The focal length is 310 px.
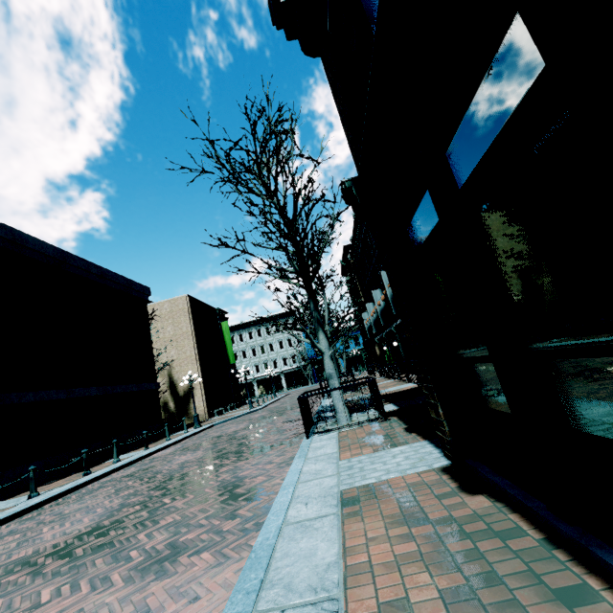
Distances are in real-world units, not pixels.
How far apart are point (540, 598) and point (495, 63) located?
124 inches

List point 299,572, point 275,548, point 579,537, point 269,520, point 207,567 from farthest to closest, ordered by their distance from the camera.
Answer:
point 269,520
point 207,567
point 275,548
point 299,572
point 579,537

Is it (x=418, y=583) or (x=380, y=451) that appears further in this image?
(x=380, y=451)

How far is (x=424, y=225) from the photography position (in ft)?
11.6

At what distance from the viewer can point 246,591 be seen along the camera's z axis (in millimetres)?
2359

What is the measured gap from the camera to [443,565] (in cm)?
217

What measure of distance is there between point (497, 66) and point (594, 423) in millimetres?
2296

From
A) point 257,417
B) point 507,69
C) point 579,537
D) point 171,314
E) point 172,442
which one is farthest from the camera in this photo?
point 171,314

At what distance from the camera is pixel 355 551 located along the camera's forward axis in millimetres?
2594

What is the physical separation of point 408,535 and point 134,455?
1436 cm

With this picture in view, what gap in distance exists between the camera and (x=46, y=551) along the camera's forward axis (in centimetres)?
478

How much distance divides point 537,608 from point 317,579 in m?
1.40

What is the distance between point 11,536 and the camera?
19.9ft

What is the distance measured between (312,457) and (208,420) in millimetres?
22470

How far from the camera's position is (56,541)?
16.8ft

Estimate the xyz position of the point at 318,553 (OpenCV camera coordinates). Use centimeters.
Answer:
(10, 213, 265)

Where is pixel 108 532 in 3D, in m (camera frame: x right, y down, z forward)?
(-3.19, 3.64, 4.94)

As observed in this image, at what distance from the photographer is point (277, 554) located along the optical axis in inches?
110

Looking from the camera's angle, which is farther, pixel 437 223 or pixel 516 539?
pixel 437 223

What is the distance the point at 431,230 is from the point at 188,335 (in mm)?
28663

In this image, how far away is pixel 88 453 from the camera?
1356cm

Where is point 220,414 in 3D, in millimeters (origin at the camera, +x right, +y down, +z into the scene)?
(-8461, 10635, 30250)

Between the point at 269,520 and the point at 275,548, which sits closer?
the point at 275,548
